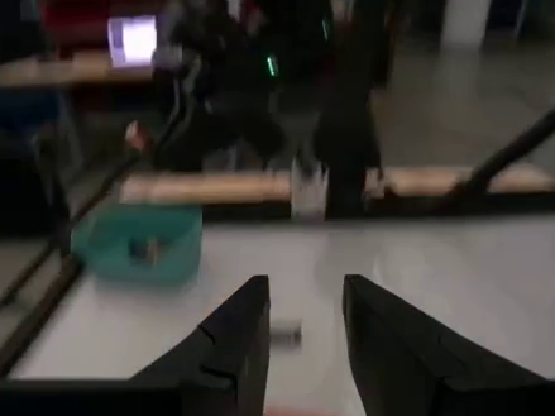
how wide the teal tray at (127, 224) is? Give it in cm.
16.2 centimetres or so.

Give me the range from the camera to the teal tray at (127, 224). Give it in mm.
About 580 millimetres from the camera.

